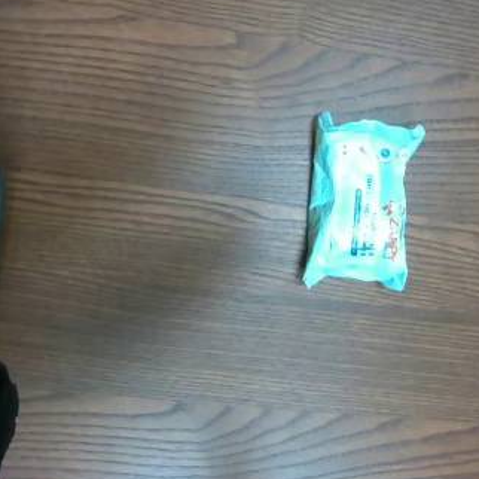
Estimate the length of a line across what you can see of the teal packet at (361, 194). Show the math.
Actual span ≈ 11.6 cm
Edge pixels: (352, 277), (371, 120)
Span in the image = √((371 - 352)² + (277 - 120)²) = 158 px
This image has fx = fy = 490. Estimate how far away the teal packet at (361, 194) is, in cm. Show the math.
Distance from the camera = focal length · actual span / span in the image = 490 · 11.6 / 158 = 36.0 cm
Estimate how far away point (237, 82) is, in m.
0.363
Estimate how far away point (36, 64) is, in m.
0.347
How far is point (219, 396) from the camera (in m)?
0.377
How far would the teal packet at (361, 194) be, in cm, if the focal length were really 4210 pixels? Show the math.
Distance from the camera = focal length · actual span / span in the image = 4210 · 11.6 / 158 = 309.1 cm
